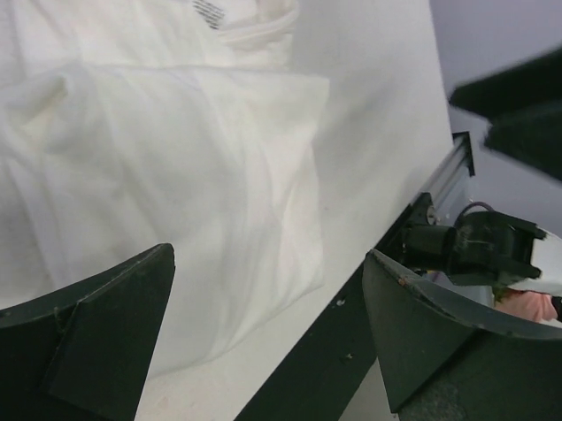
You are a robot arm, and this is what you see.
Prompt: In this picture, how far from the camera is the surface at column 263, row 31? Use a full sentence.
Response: The surface at column 263, row 31 lies at roughly 26.9cm from the camera.

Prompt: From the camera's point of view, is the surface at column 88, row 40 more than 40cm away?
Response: Nope.

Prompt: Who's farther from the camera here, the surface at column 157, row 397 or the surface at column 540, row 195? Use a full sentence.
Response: Between the surface at column 540, row 195 and the surface at column 157, row 397, the one that lies farther from the camera is the surface at column 540, row 195.

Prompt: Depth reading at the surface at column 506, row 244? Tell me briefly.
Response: The depth of the surface at column 506, row 244 is 39.4cm.

